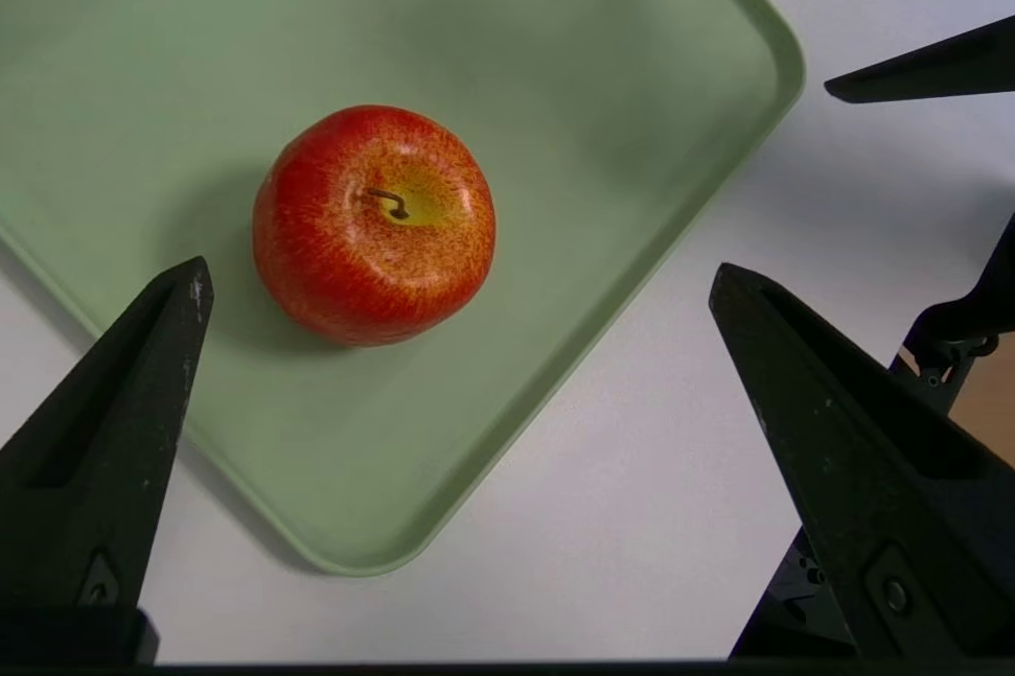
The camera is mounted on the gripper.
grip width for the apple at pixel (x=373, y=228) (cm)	7.8
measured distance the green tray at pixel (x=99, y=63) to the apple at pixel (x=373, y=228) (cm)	13.6
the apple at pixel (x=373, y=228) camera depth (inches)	7.8
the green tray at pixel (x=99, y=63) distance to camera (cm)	25.1
